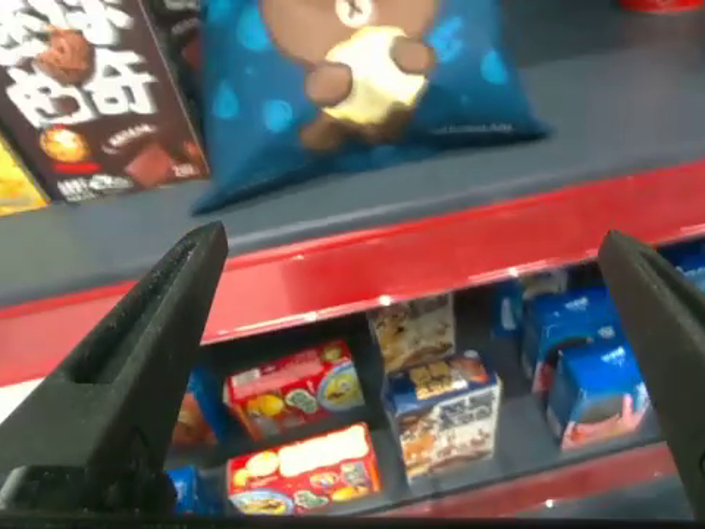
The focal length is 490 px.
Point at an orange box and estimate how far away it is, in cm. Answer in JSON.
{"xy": [313, 472], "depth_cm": 47.6}
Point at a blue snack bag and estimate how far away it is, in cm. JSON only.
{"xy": [356, 85], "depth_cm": 22.4}
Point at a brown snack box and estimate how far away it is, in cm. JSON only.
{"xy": [66, 66], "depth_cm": 22.8}
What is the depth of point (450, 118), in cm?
24.5
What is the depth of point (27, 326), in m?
0.237
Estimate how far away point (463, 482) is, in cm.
53.3
